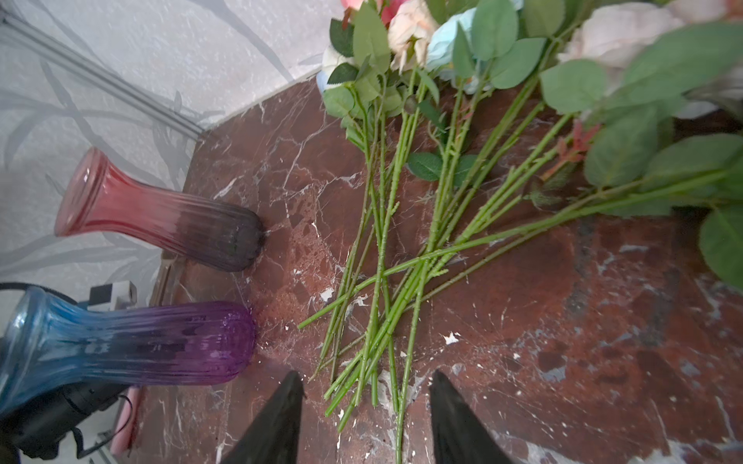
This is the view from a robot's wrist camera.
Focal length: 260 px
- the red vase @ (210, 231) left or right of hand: left
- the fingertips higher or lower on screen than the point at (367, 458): higher
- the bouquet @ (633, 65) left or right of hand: right
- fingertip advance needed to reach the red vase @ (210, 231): 278 millimeters
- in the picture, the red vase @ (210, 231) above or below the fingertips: above
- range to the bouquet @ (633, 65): 171 millimeters
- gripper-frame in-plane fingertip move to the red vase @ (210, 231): left by 213 millimeters, down by 78 millimeters
